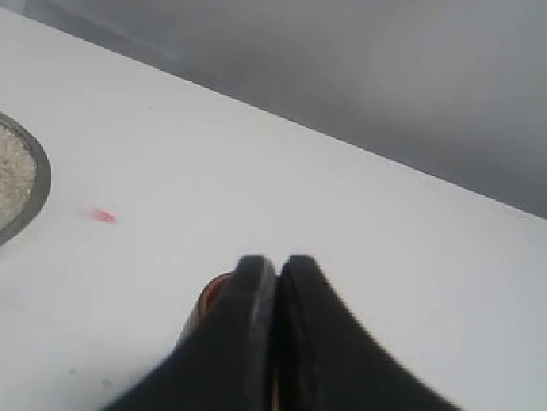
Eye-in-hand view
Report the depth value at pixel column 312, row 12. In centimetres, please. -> Approximately 78.7 centimetres.
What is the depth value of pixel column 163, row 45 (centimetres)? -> About 87.2 centimetres.
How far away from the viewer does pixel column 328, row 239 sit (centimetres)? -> The depth is 54.4 centimetres.
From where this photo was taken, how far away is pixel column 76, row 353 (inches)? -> I'd estimate 14.5 inches.
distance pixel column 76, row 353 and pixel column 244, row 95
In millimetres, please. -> About 542 millimetres.
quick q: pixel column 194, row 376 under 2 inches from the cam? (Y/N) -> N
